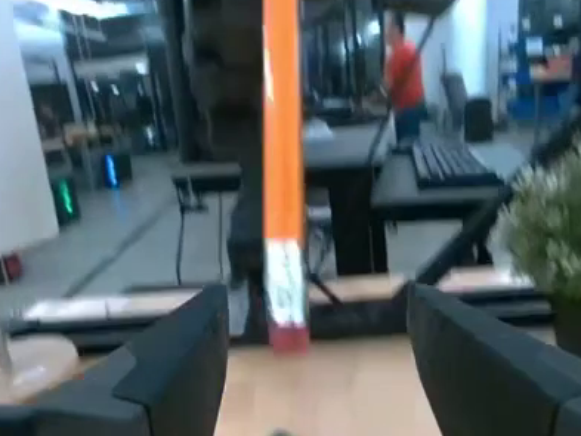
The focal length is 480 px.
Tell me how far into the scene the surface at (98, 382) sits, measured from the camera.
63 mm
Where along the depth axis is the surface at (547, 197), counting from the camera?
411 mm
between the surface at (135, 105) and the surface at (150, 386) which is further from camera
the surface at (135, 105)
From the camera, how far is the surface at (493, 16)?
4340 mm
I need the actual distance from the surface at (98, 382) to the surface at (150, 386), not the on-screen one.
7 mm
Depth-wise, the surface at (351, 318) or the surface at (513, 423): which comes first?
the surface at (513, 423)
